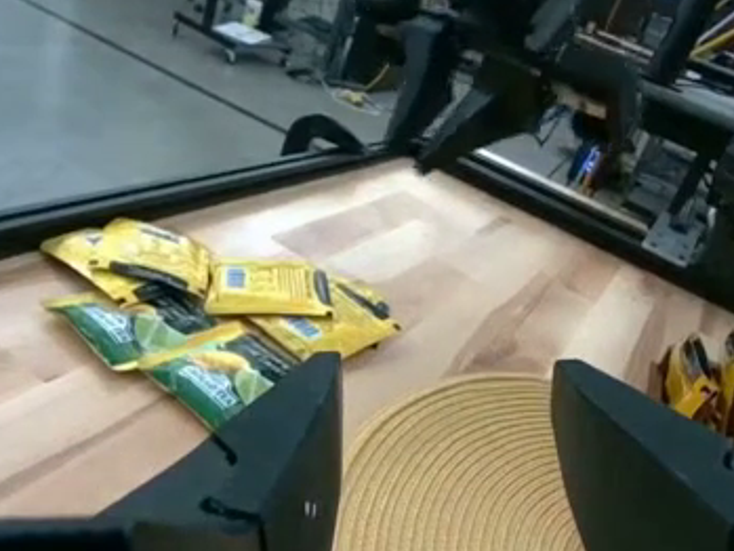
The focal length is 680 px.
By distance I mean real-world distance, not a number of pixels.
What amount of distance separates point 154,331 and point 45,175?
188.1cm

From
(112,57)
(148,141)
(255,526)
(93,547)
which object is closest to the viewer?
(93,547)

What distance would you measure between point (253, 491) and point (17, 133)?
2.358m

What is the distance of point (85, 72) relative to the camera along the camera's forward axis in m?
2.617

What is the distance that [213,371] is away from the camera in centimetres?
29.4

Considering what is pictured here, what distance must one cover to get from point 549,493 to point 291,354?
0.127m

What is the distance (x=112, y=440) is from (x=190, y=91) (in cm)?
265.7

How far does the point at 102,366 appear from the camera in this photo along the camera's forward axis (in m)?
0.285

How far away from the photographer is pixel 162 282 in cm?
33.7

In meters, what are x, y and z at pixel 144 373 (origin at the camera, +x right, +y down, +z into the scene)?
(-0.093, 0.041, 0.290)

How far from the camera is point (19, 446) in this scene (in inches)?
9.54

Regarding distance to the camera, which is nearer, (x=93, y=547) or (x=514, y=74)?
(x=93, y=547)

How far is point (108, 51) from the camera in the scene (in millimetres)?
2860

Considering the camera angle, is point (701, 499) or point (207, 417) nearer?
point (701, 499)

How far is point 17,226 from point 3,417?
128 millimetres

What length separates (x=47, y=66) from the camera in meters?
2.586

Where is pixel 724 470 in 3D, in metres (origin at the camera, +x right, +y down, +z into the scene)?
(0.037, 0.020, 0.068)

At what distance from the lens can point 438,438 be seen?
0.950 ft

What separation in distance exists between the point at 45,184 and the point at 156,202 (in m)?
1.730

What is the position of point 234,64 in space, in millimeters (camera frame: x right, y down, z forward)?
(-603, -968, 3128)

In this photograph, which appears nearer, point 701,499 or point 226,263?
point 701,499

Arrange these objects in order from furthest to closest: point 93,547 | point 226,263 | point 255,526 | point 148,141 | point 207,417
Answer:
1. point 148,141
2. point 226,263
3. point 207,417
4. point 255,526
5. point 93,547

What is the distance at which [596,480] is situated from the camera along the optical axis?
0.290ft
